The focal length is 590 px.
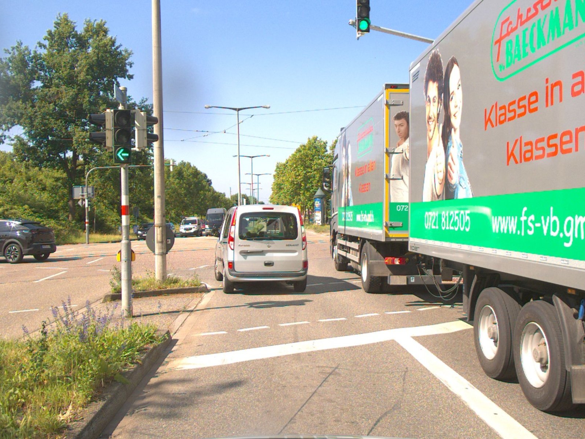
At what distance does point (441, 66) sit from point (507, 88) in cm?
210

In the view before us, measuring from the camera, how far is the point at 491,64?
5741 mm

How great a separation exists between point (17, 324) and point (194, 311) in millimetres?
2762

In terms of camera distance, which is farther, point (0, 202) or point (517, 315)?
point (0, 202)

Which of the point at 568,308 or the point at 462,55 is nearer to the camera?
the point at 568,308

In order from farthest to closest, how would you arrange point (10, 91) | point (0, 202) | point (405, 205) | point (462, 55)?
point (10, 91)
point (0, 202)
point (405, 205)
point (462, 55)

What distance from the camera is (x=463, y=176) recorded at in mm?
6497

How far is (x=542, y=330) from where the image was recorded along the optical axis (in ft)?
15.9

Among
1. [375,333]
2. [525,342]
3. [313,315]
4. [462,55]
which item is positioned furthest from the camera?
[313,315]

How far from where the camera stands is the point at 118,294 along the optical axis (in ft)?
37.6

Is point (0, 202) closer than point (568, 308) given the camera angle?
No

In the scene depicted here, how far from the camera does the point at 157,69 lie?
40.0 feet

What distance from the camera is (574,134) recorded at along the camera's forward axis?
4.22m

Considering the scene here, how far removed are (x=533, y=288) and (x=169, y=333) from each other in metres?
4.25

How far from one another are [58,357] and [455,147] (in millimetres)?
4695

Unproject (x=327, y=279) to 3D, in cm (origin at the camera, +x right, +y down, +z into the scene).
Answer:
(88, 144, 1482)

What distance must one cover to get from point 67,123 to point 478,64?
64.9 metres

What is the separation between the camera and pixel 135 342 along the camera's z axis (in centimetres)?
605

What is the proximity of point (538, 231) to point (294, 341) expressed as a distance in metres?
3.60

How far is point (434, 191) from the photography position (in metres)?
7.59

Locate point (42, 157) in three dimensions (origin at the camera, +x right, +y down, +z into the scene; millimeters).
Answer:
(-24957, -5882, 58598)

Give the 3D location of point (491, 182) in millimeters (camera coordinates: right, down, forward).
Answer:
(1905, -341, 5685)

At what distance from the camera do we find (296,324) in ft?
28.1
